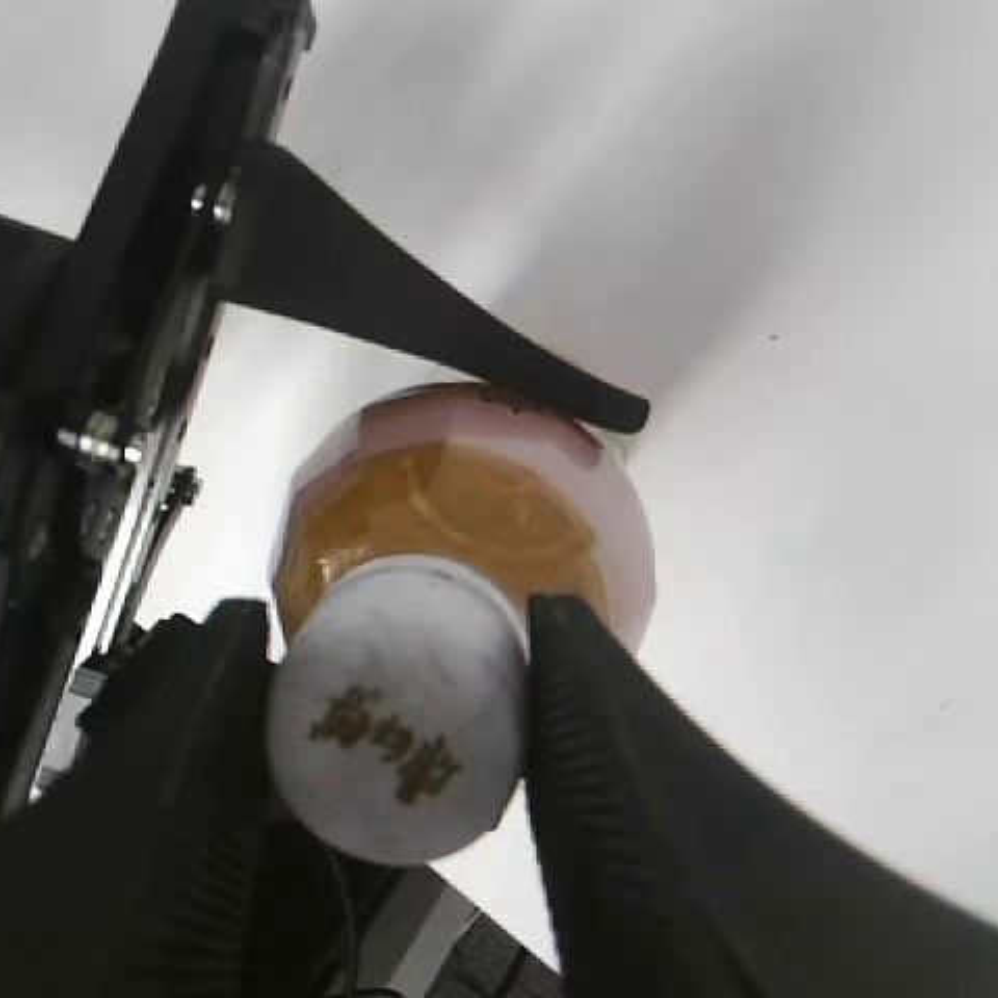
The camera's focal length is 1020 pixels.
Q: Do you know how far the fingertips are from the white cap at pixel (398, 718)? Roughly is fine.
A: Approximately 1 cm.
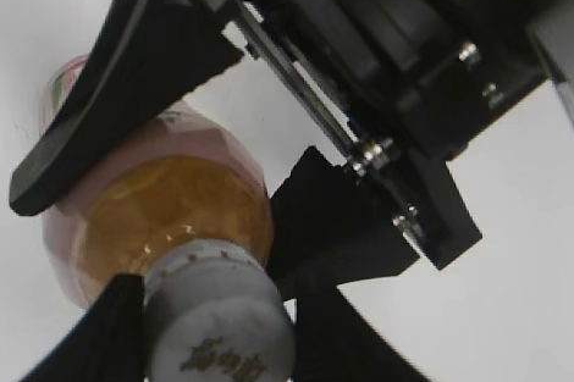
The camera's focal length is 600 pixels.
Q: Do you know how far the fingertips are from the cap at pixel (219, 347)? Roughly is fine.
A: Approximately 1 cm.
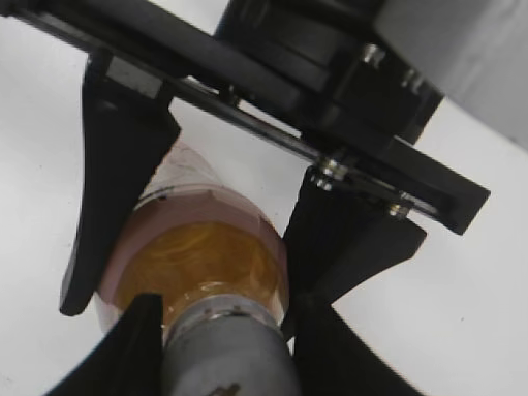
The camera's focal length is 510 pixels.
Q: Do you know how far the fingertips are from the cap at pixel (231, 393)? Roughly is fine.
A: Approximately 2 cm.
